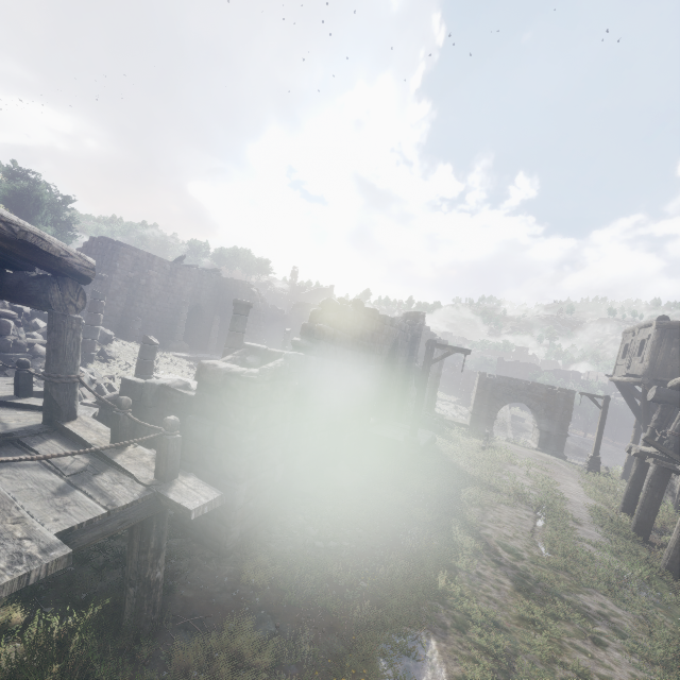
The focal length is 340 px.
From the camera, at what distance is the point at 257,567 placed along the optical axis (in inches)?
225

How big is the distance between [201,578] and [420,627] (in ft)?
11.1

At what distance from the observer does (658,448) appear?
965 cm

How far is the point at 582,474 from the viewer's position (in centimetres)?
1842

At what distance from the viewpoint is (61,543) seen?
303 cm

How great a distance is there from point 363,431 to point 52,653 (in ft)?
37.8

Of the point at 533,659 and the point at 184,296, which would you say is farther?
the point at 184,296

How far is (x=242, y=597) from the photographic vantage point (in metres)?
4.97

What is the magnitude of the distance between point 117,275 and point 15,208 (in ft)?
53.2

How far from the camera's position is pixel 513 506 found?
34.3ft

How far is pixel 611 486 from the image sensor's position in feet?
54.2

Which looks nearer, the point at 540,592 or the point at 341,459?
the point at 540,592

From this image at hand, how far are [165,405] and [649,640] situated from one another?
971 centimetres

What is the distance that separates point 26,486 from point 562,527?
12050 mm

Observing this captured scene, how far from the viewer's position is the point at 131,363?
15.2m

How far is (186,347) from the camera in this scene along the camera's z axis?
1025 inches

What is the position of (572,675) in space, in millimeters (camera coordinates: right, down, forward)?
(3227, 4660, 4727)

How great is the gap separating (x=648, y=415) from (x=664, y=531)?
28.6 ft

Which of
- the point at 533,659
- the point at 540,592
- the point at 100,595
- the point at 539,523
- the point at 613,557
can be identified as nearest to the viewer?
the point at 100,595

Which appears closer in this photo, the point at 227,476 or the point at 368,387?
the point at 227,476

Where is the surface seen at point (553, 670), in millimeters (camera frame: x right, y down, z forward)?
(2966, 4609, 4734)

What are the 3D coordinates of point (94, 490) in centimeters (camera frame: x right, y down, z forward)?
(-282, 173, 390)

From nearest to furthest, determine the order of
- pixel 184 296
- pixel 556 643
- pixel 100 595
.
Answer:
pixel 100 595
pixel 556 643
pixel 184 296
